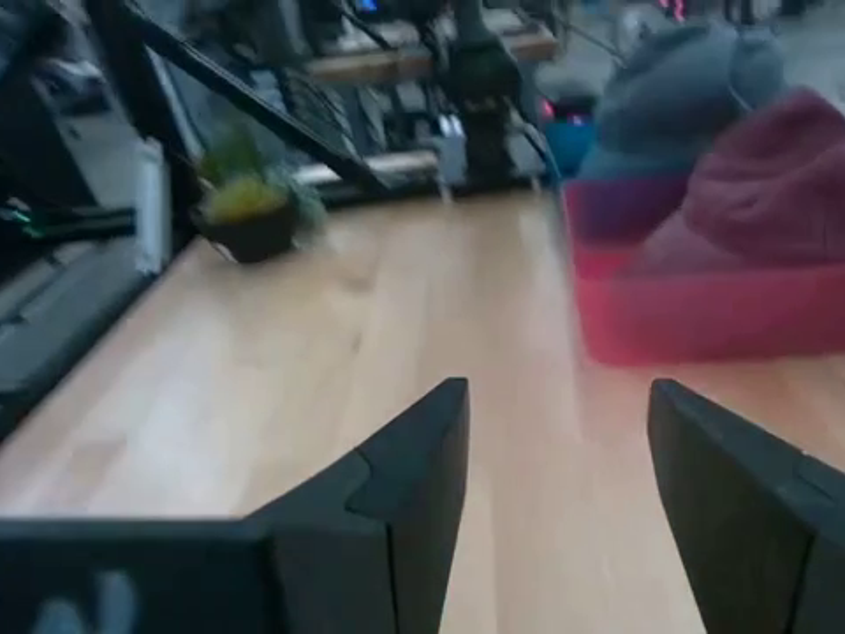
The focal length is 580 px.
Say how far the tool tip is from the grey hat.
around 41.2 cm

